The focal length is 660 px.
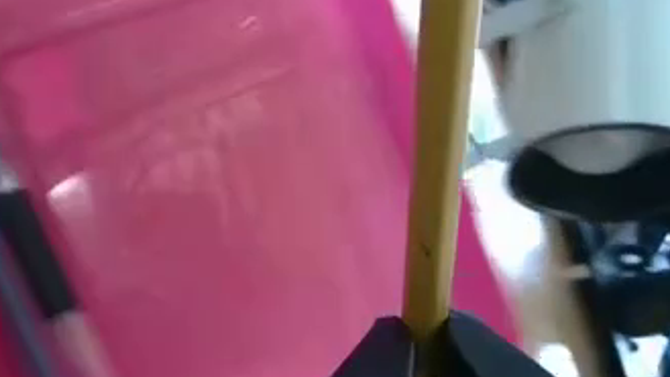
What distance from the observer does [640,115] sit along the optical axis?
1.028 feet

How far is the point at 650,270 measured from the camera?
0.579 m

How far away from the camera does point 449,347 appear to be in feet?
0.292

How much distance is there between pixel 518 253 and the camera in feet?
1.557

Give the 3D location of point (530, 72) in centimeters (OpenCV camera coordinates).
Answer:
(10.6, -6.3, 36.4)

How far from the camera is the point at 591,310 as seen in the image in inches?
23.43

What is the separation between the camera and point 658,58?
32.9 cm

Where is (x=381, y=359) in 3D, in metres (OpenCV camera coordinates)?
(0.006, 0.022, 0.083)

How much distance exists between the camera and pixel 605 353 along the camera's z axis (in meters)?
0.585

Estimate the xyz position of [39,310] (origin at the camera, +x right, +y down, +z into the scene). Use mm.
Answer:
(-86, 36, 190)

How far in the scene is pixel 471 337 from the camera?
3.55 inches

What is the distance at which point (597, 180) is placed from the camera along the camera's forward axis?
0.385 m
